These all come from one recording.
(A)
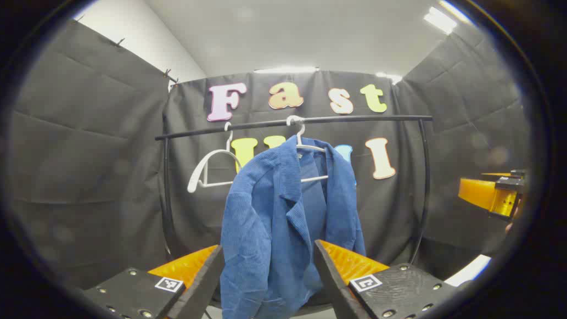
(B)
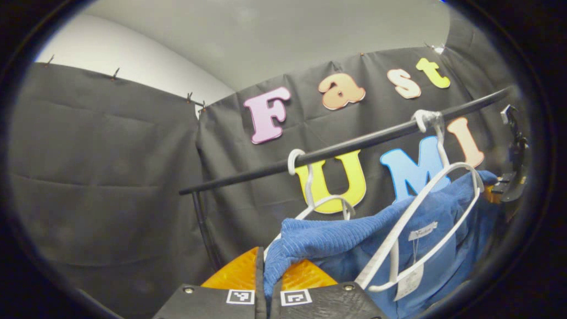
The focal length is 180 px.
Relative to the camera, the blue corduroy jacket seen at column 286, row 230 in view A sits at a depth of 374 mm.
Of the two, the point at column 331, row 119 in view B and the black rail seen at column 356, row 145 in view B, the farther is the point at column 331, row 119 in view B.
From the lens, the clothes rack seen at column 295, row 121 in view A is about 484 mm away.
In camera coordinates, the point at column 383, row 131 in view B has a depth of 204 mm.
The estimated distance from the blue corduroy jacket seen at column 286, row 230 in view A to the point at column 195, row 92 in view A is 1296 mm.
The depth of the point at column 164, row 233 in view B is 583 mm.
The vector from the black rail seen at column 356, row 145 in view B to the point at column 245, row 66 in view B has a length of 2601 mm.
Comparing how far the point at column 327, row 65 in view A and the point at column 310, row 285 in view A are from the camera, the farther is the point at column 327, row 65 in view A.
